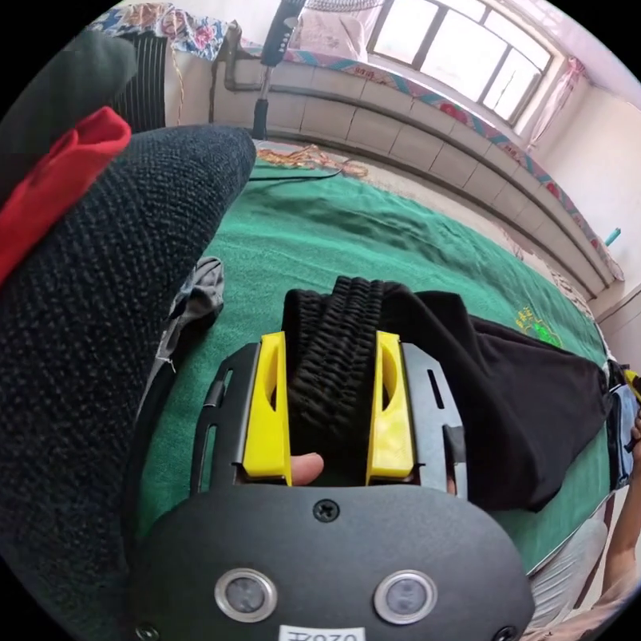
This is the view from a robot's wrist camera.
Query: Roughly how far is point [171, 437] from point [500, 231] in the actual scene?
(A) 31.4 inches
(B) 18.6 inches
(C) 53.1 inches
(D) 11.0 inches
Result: C
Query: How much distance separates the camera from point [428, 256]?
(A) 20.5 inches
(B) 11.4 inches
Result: A
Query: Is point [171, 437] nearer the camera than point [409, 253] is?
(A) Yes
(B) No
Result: A
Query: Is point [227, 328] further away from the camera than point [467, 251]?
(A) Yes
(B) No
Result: B
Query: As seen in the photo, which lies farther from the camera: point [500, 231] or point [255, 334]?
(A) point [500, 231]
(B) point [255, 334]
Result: A
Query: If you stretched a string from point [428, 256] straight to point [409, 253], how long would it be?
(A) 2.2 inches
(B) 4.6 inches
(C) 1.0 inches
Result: A
